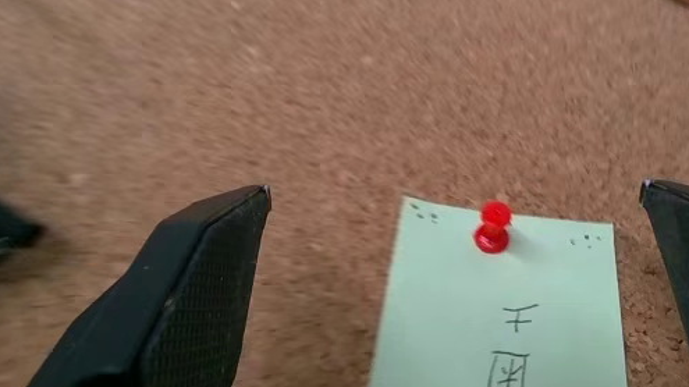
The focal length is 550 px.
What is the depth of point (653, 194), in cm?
9.5
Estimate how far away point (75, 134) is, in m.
0.14
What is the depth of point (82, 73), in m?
0.16
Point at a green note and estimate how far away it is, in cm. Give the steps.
Location: (501, 375)
Endpoints: (377, 342), (622, 342)
Size in the image = 622 − 377 = 245 px
Actual size ≈ 5.1 cm
Distance = focal length × actual size ÷ size in the image = 550 × 5.1 ÷ 245 = 11.4 cm
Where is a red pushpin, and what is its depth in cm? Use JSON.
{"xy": [493, 227], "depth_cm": 11.8}
